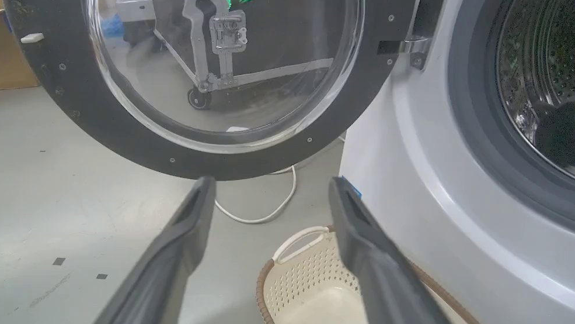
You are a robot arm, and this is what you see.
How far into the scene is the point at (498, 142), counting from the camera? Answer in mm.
Approximately 372 mm.
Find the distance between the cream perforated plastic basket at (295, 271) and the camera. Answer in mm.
Approximately 499 mm.
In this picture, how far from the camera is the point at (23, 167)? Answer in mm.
Approximately 849 mm.
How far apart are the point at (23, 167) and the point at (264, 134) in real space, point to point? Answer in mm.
Approximately 978 mm.
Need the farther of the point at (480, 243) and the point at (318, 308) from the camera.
The point at (318, 308).
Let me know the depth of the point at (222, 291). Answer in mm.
Approximately 557 mm.
